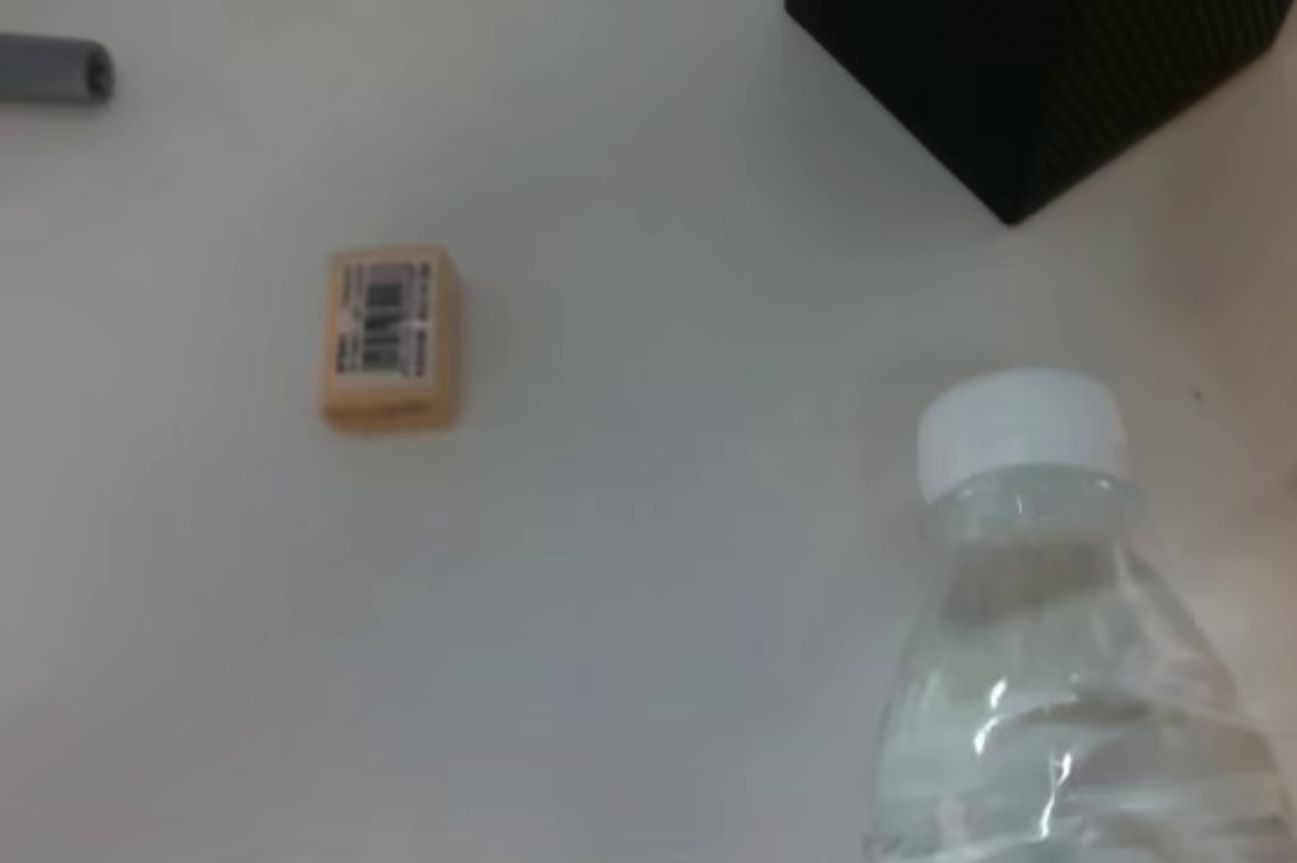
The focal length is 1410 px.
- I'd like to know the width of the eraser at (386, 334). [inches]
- I'd say 0.9 in.
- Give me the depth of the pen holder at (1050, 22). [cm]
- Depth: 22.6 cm.
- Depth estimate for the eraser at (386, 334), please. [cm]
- Around 25.0 cm.
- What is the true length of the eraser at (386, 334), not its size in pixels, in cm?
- Around 3.3 cm long.
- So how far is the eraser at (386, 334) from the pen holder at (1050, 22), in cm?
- ~12.4 cm
